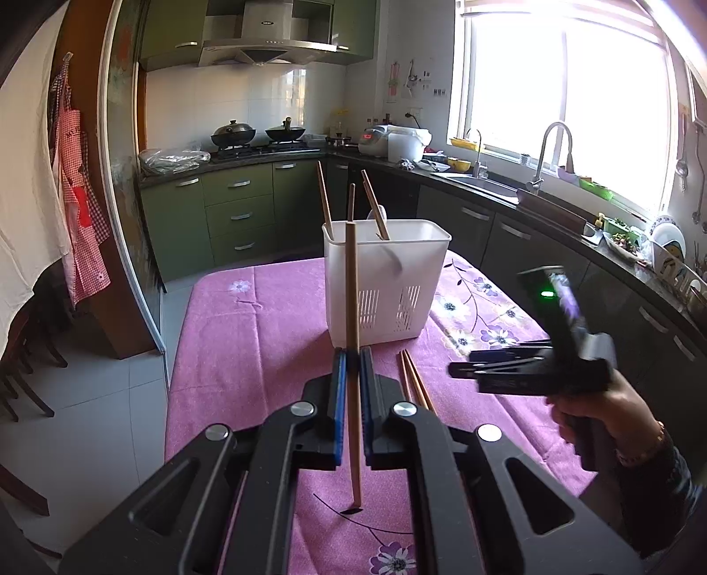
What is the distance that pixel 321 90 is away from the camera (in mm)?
1946

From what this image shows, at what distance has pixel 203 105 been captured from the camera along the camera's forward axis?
147.2cm

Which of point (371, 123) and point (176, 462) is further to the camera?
point (371, 123)

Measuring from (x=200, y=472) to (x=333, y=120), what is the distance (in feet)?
8.558

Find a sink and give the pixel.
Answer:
(481, 183)

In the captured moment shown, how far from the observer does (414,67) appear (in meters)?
1.449

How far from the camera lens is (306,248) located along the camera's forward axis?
2.109 metres

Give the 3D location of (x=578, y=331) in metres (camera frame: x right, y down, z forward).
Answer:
(0.182, 0.034, 0.159)

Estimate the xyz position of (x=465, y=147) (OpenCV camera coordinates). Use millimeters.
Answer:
(719, -888, 1423)

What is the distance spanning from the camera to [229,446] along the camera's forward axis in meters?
0.061

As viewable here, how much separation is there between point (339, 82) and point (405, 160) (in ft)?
4.926

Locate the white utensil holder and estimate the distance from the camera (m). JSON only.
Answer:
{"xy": [384, 284], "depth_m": 0.312}

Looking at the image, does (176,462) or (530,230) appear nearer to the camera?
(176,462)

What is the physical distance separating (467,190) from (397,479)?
1028mm

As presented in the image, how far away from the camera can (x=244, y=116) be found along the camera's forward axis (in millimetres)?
1711

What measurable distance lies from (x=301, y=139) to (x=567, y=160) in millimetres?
2007

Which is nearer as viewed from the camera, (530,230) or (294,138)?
(530,230)

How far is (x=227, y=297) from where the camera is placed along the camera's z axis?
0.445 m

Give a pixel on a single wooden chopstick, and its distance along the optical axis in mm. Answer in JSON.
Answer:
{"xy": [352, 310], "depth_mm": 124}

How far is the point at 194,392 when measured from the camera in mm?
280

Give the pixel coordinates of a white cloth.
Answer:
(26,185)
